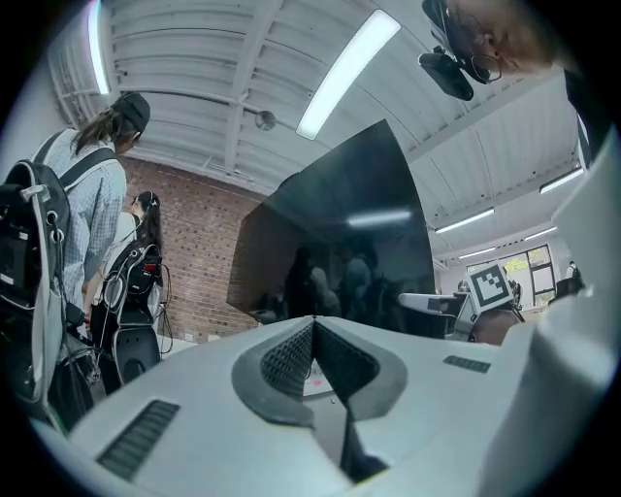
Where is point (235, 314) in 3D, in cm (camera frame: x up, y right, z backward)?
(-81.4, -93.5, -152.8)

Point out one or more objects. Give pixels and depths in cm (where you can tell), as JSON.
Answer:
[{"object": "screen", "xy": [340, 228]}, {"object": "brick wall", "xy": [199, 253], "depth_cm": 148.5}]

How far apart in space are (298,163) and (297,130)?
0.81 meters

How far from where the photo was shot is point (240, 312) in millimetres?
1565

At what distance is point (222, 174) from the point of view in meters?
1.73

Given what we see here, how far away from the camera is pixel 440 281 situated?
174.40 inches

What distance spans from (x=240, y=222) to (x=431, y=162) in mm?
2723

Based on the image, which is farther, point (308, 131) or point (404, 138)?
point (404, 138)

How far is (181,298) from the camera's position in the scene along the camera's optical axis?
127.1cm

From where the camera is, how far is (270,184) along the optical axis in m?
2.05

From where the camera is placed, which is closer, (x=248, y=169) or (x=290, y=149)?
(x=290, y=149)

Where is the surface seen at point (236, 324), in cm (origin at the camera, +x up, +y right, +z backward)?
(-93.0, -92.4, -150.4)

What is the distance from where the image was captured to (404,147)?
4.659 feet

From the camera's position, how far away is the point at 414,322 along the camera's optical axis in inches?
8.33

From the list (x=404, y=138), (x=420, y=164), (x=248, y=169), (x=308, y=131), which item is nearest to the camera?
(x=308, y=131)

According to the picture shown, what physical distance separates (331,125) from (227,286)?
2209mm

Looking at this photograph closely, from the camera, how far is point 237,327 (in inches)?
59.04

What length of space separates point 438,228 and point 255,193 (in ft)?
10.88
